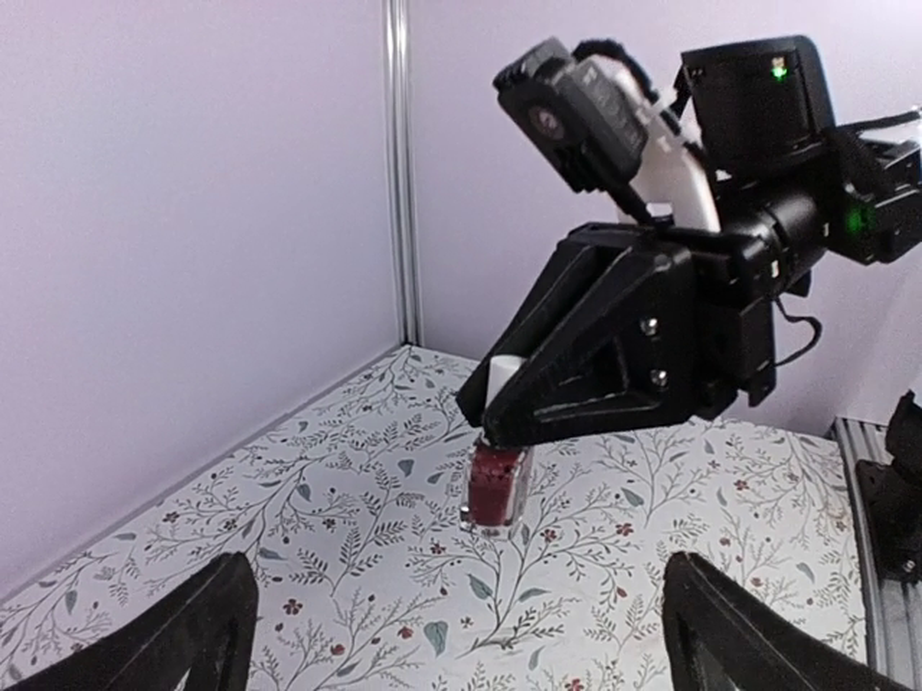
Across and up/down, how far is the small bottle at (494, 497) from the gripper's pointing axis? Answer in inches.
0.5 inches right, then 1.3 inches down
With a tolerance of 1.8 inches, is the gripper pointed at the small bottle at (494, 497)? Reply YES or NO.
YES
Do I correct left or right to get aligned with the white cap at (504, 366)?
right
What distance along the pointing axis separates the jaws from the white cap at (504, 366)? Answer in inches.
3.3 inches
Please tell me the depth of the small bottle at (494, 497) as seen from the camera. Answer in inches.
6.4 inches
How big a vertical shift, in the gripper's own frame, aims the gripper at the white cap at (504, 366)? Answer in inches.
0.3 inches up
